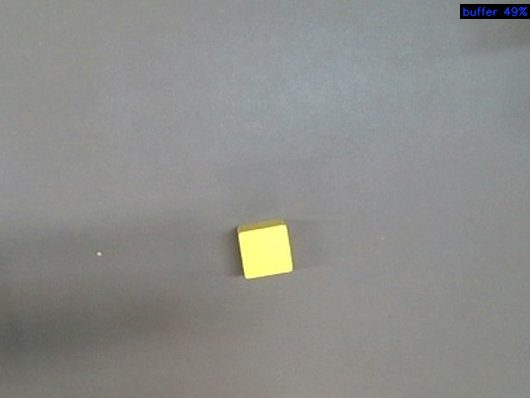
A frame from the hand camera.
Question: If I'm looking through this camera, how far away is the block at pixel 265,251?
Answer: ~539mm

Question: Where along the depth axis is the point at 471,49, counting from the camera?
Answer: ~576mm

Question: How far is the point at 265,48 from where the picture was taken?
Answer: ~562mm

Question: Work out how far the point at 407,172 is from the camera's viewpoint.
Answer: ~585mm

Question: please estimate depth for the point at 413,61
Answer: ~574mm

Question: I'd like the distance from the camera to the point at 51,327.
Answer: ~576mm

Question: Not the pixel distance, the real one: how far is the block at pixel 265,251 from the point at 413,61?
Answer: ~248mm

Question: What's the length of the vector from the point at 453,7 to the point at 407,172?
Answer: ~170mm

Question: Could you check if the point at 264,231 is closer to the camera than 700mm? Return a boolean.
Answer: true

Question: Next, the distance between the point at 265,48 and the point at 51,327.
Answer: ~390mm

